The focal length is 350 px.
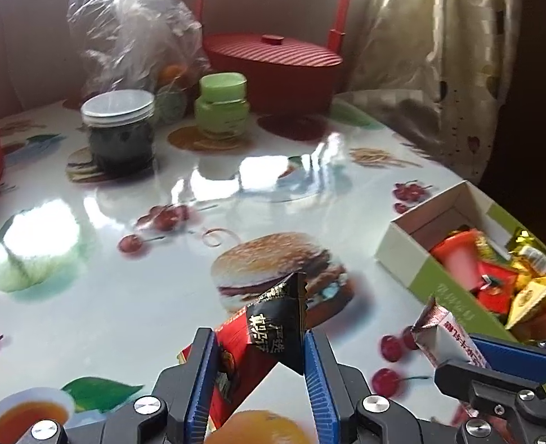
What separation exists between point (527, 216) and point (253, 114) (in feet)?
2.91

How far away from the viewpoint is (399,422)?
68 mm

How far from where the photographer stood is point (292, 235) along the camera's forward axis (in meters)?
0.27

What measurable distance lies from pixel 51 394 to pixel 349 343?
0.592 ft

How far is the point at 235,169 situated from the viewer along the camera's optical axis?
0.33m

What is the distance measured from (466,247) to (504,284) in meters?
0.04

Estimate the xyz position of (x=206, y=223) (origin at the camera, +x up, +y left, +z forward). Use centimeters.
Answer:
(-0.1, 5.2, 26.7)

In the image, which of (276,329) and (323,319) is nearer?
(276,329)

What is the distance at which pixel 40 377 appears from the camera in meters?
0.15

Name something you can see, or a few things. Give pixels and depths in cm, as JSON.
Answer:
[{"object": "red-black packet", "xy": [260, 352], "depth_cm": 11.0}]

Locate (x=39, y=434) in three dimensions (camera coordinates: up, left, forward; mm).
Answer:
(-48, 54, 55)

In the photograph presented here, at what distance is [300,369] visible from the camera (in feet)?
0.37

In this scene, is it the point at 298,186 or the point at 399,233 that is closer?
the point at 399,233

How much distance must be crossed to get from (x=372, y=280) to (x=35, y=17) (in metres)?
0.55

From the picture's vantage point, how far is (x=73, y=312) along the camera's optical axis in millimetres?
187

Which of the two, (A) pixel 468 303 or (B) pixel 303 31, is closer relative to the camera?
(A) pixel 468 303

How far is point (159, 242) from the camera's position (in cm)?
24.4

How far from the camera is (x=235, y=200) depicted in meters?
0.29
